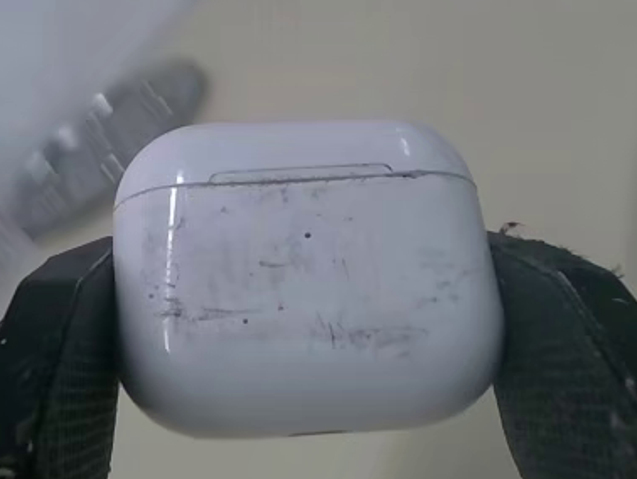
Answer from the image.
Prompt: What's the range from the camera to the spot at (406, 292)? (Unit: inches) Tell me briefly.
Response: It's roughly 3 inches from the lens.

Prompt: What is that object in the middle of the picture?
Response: A white earbud charging case

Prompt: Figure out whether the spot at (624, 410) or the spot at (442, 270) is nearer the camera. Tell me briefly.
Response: It looks like the spot at (624, 410) is nearer.

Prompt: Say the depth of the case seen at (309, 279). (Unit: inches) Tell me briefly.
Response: 3 inches.

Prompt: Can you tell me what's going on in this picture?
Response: A glossy white earbud case with dark scuffs and small specks is held between two dark gripper fingers. Behind it is a plain beige surface, with a blurry grey object at the upper left.

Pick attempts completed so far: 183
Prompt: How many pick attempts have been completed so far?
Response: So far, 183 pick attempts have been completed.

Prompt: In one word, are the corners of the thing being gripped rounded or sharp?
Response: Rounded

